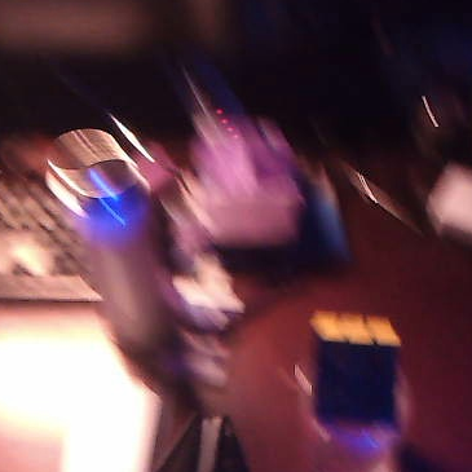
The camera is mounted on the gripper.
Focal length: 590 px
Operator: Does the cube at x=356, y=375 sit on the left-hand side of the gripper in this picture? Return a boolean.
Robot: False
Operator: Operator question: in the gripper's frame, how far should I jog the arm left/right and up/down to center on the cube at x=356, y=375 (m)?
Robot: Right: 0.068 m; down: 0.225 m.
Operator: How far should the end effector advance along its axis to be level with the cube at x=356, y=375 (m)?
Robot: 0.225 m.
